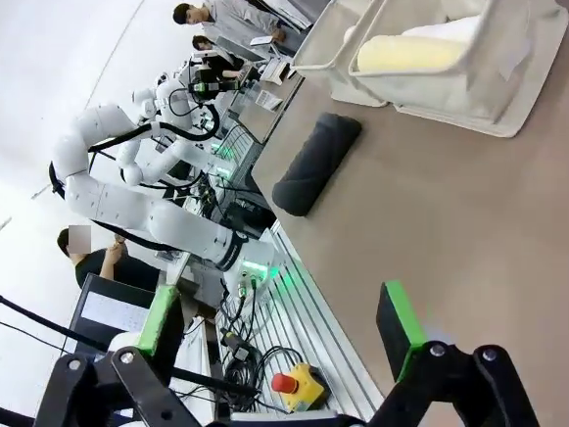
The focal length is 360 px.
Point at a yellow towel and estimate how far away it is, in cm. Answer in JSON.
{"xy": [408, 53], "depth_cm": 40.2}
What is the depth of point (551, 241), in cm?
26.3
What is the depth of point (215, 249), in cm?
100.1
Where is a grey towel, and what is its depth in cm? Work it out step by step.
Location: (315, 163)
Opposite edges: (284, 210), (345, 116)
Apparent span = √((345 − 284)² + (210 − 116)²) = 112 px
Real span ≈ 21.3 cm
Depth = focal length × real span ÷ apparent span = 360 × 21.3 ÷ 112 = 68.5 cm
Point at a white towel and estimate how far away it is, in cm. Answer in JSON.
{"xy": [448, 28], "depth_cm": 42.1}
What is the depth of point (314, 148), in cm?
65.9
